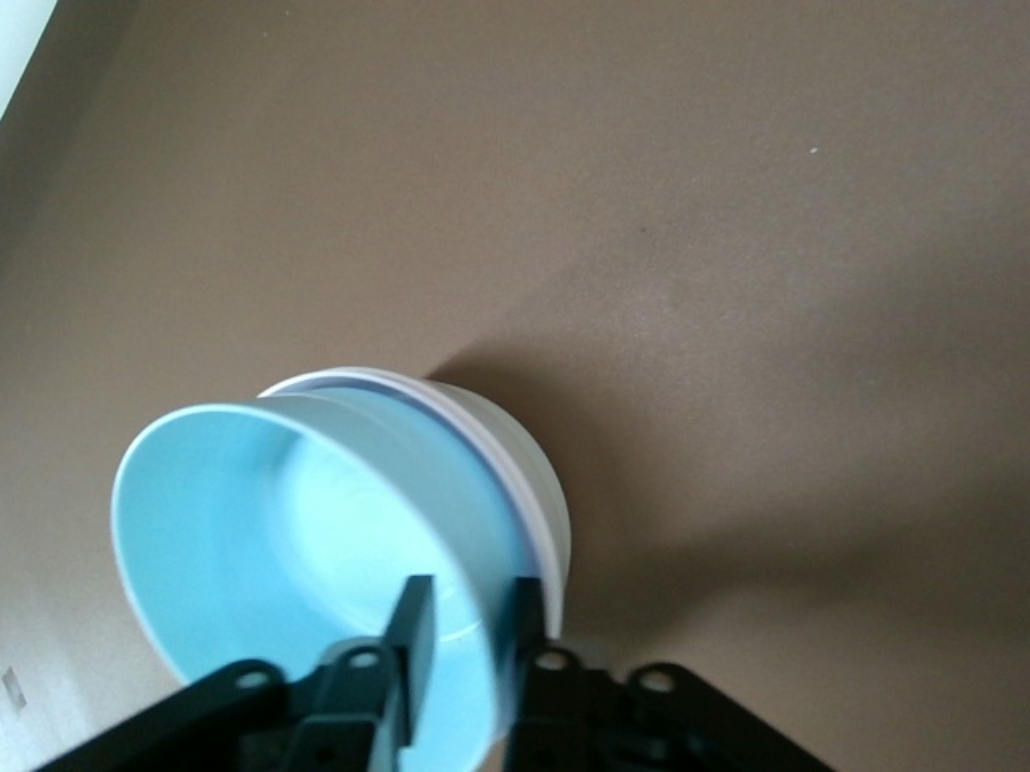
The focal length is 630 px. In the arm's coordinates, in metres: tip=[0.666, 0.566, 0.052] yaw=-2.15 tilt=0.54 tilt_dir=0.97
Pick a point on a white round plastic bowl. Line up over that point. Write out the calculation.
White round plastic bowl: at (541, 481)
Where the gripper would land: (569, 550)
Error right in the image ≈ 0.001 m
Error up in the image ≈ 0.029 m
Image right, in the arm's axes = (cos(yaw), sin(yaw)) = (cos(-2.15), sin(-2.15)) = (-0.547, -0.837)
Image up, in the arm's axes = (-sin(yaw), cos(yaw)) = (0.837, -0.547)
Move = error right * image right + error up * image up = 0.001 * (-0.547, -0.837) + 0.029 * (0.837, -0.547) = (0.024, -0.017) m
Goal = tip + move = (0.666, 0.566) + (0.024, -0.017) = (0.690, 0.549) m
Length of the move = sqrt(0.024^2 + (-0.017)^2) = 0.029 m
Already lined up (within 0.02 m)? 0.029 >= 0.02, so no
